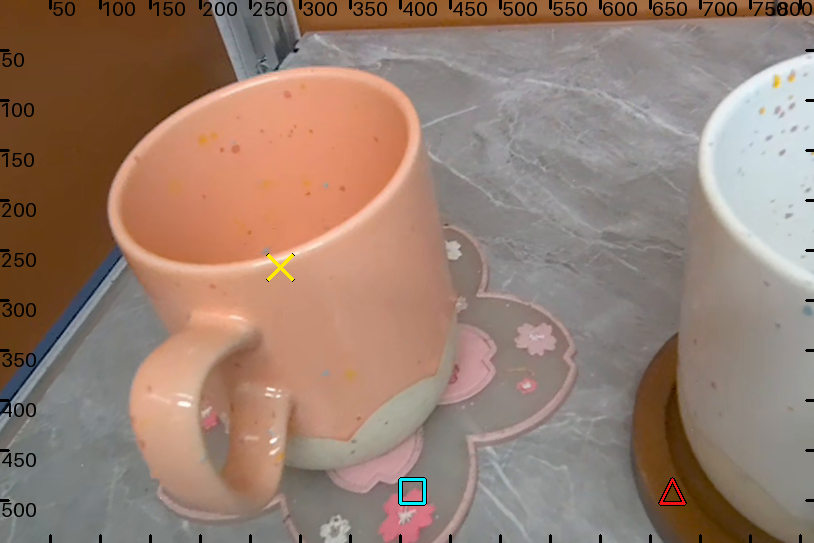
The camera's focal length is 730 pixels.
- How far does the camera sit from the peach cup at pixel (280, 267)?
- 6.9 in.
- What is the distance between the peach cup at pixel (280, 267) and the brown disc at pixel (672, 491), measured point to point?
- 5.0 in.
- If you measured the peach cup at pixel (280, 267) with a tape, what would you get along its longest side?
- 4.7 in.
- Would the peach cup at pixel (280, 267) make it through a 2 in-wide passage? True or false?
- False.
